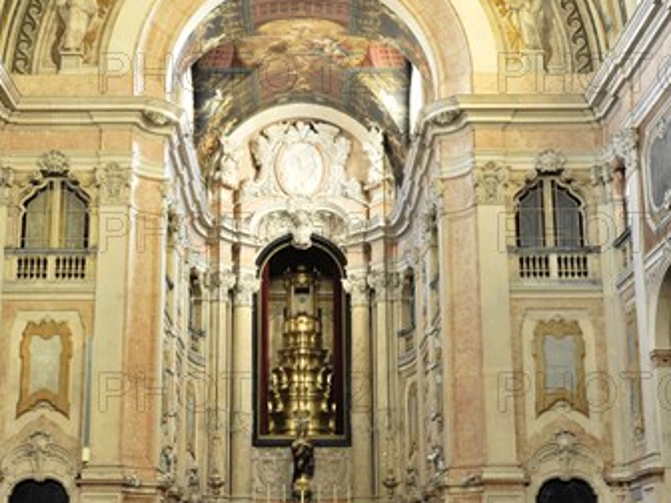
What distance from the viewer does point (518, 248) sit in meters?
21.5

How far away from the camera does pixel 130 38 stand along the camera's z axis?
22.1 m

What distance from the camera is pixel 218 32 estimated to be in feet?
83.7

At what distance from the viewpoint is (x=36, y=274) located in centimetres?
2089

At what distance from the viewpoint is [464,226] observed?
21686 millimetres

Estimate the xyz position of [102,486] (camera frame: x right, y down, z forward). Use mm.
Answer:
(-3966, 4000, 19634)

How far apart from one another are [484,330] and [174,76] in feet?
26.6

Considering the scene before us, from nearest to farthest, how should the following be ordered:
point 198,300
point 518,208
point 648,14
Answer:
point 648,14
point 518,208
point 198,300

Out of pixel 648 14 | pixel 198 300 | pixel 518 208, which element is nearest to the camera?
pixel 648 14

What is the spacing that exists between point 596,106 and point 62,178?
993cm

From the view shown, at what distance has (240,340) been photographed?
30.7 meters

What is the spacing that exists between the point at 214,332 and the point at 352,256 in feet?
14.6

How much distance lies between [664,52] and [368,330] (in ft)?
47.3

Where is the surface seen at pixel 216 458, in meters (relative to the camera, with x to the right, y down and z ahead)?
(-2.99, 5.21, 29.13)

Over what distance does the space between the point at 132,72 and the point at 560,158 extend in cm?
815

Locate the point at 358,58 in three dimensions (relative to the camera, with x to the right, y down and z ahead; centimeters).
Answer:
(56, -475, 2894)

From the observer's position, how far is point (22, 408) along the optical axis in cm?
2013

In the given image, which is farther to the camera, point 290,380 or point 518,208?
point 290,380

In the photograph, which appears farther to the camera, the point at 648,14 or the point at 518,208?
the point at 518,208

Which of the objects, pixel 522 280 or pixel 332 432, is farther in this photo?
pixel 332 432

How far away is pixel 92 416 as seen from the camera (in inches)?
786

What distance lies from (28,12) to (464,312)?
9.81 m

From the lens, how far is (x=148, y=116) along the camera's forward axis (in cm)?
2169
